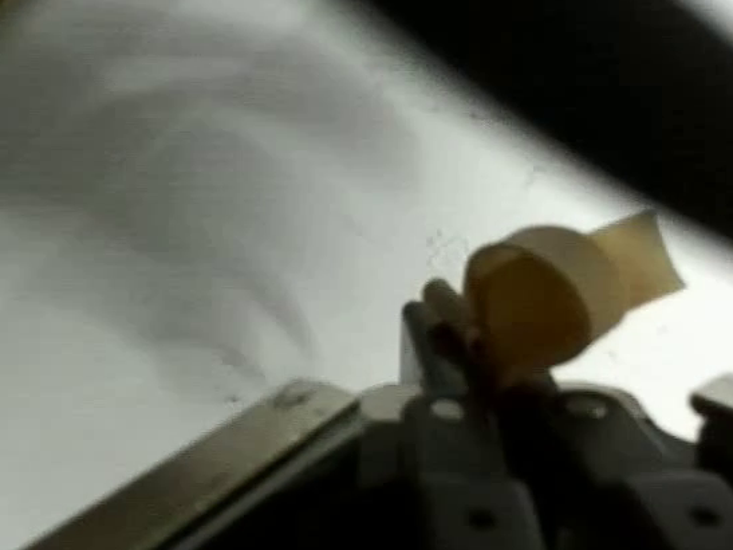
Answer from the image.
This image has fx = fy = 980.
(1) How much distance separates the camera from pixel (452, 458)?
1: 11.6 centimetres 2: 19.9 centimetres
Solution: 1: 11.6 centimetres
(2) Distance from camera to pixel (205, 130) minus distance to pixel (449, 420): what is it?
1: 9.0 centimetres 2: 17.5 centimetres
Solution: 1: 9.0 centimetres
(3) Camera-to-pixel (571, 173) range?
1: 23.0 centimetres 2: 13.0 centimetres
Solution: 1: 23.0 centimetres
